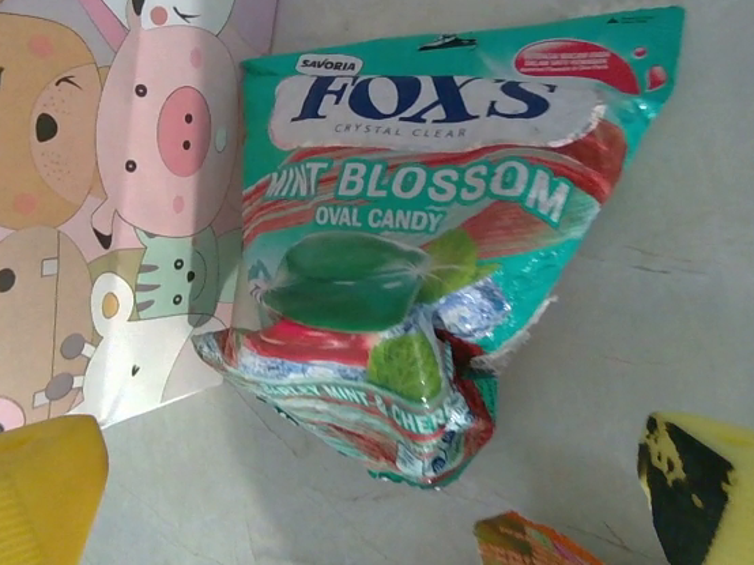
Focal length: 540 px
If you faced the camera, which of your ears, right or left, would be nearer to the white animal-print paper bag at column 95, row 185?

Right.

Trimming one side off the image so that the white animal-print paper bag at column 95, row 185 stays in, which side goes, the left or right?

Right.

